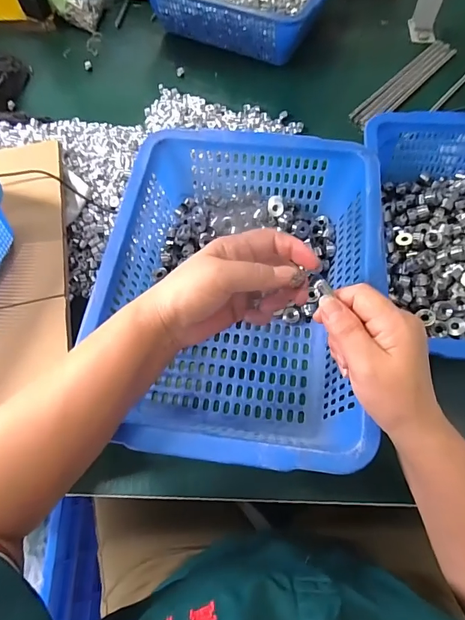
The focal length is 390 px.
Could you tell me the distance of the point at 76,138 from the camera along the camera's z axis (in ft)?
1.93

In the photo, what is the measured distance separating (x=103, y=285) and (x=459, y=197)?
425 mm

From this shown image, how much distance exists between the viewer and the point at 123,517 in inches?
22.49

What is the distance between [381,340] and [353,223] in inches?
7.98

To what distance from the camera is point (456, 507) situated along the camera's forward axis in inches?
11.11

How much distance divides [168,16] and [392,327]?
690mm

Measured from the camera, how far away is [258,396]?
44.2 cm

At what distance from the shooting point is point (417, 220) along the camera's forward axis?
0.47 meters

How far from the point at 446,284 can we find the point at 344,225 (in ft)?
0.43

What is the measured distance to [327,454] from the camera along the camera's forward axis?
30.9cm

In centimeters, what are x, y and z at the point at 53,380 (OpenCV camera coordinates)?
(-13.0, 5.1, 28.2)

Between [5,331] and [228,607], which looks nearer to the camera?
[228,607]

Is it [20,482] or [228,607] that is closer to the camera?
[228,607]

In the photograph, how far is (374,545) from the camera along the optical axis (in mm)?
498

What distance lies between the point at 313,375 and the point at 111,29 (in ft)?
2.38

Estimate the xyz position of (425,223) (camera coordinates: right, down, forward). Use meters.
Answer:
(0.227, -0.102, 0.463)

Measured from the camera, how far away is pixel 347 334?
0.28 m

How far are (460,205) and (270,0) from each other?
44.5cm

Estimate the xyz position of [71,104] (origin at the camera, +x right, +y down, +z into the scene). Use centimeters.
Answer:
(-28.2, -35.9, 68.9)

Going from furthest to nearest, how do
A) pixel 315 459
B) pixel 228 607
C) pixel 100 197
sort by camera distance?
pixel 100 197 → pixel 315 459 → pixel 228 607

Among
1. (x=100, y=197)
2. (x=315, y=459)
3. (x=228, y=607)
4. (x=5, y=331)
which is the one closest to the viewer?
(x=228, y=607)

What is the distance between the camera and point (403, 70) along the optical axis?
25.51 inches

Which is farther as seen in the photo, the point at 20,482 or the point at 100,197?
the point at 100,197
